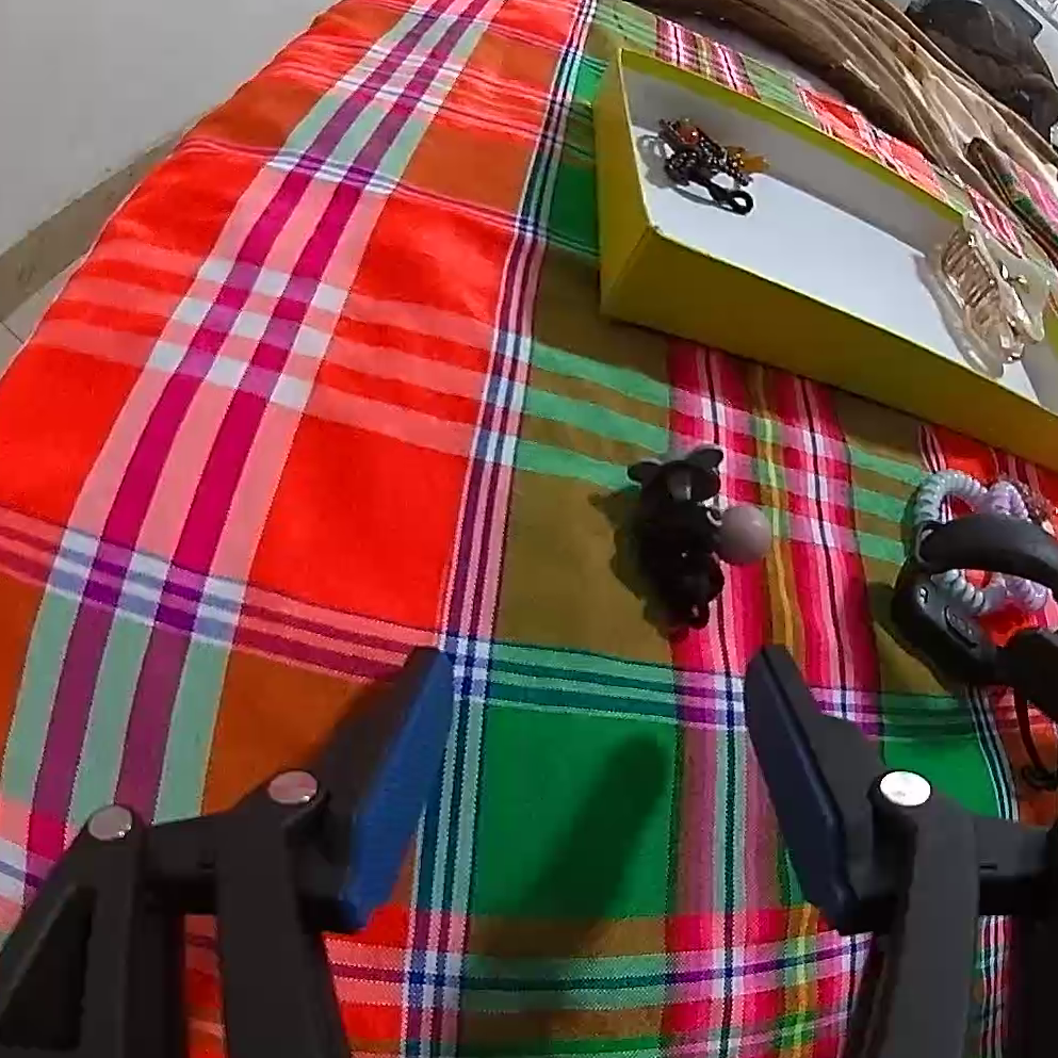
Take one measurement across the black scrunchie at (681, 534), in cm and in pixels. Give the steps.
Actual size ~ 3.6 cm
Edges: (648, 460), (724, 582)
Size in pixels = sqrt((724 - 648)**2 + (582 - 460)**2) = 144 px
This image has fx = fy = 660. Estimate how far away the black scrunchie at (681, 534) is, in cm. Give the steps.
Distance = focal length * actual size / size in pixels = 660 * 3.6 / 144 = 16.5 cm
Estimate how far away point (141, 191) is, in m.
0.149
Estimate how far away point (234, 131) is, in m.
0.173
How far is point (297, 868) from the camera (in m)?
0.063
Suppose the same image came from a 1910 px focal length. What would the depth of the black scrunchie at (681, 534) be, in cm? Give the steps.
Distance = focal length * actual size / size in pixels = 1910 * 3.6 / 144 = 47.8 cm
